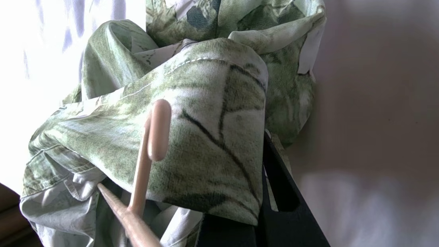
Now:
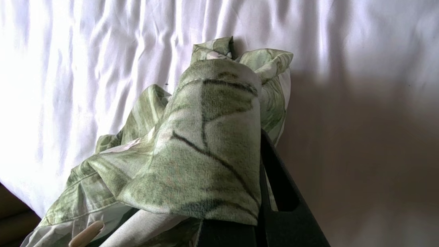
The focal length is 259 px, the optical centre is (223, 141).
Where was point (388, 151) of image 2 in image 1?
[407, 88]
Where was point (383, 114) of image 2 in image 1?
[399, 37]
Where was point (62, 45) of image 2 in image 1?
[3, 10]
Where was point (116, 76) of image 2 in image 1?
[69, 39]
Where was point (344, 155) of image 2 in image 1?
[348, 100]
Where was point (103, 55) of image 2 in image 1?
[50, 15]
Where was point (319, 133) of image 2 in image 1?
[313, 75]
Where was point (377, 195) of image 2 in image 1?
[393, 147]
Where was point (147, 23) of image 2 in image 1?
out of view
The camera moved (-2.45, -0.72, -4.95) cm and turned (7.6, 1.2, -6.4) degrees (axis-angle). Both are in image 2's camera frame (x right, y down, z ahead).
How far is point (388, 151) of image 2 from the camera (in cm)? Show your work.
Match in image 1: (407, 88)
Lens distortion: small
With the camera's turn undone = (407, 88) rotated by (-7.6, -1.2, 6.4) degrees = (399, 143)
Shift in x = 399 − 388 = 11 px
Pixels from centre = 399 − 223 = 176 px
Depth = (focal length × move right − pixels from centre × move ahead) / shift = (259 × (-2.45) − 176 × (-4.95)) / 11 = (-634.55 − (-871.2)) / 11 = 236.65 / 11 = 21.5 cm
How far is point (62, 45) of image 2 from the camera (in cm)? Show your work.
Match in image 1: (3, 10)
Lens distortion: small
With the camera's turn undone = (3, 10) rotated by (-7.6, -1.2, 6.4) degrees = (21, 26)
Shift in x = 21 − 62 = -41 px
Pixels from centre = 21 − 223 = -202 px
Depth = (focal length × move right − pixels from centre × move ahead) / shift = (259 × (-2.45) − (-202) × (-4.95)) / (-41) = (-634.55 − 999.9) / (-41) = -1634.45 / (-41) = 39.9 cm
